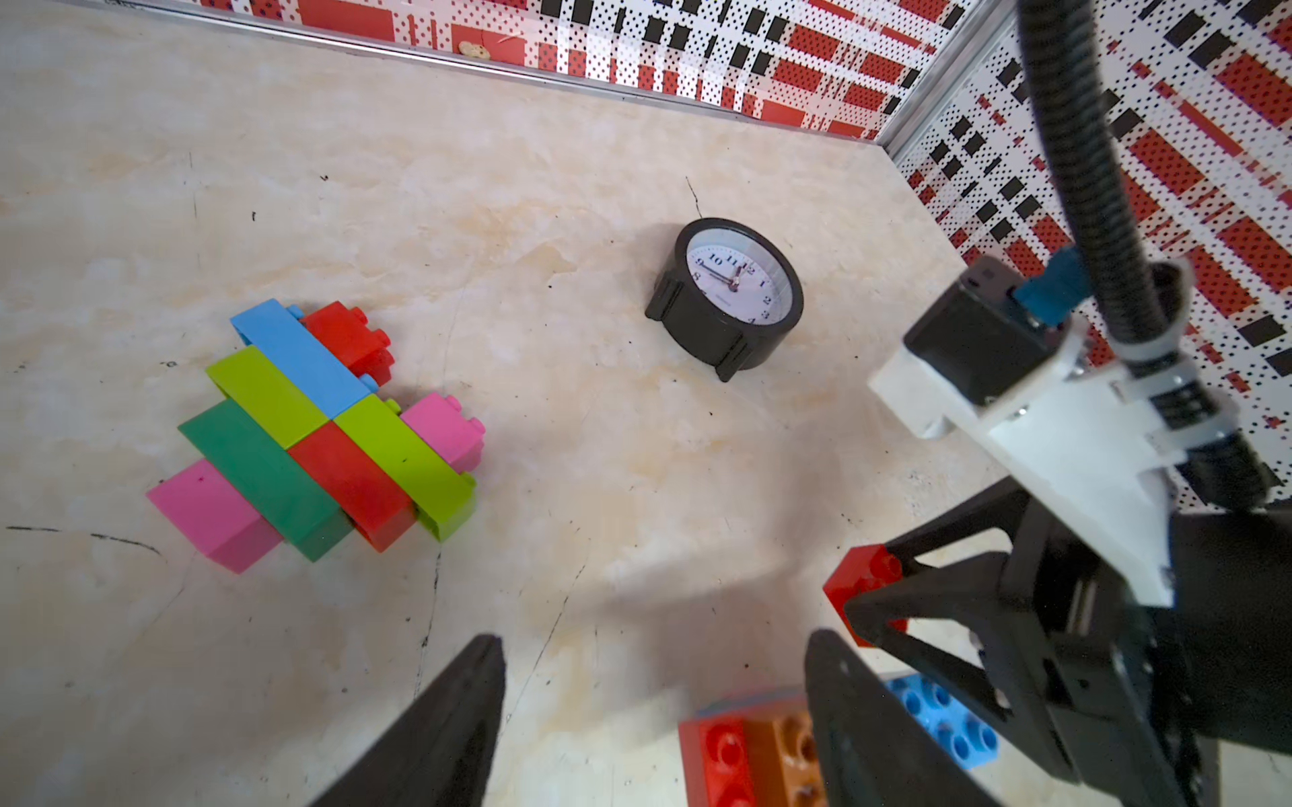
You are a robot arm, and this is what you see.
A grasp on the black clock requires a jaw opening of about 0.093 meters.
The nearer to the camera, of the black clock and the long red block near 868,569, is the long red block.
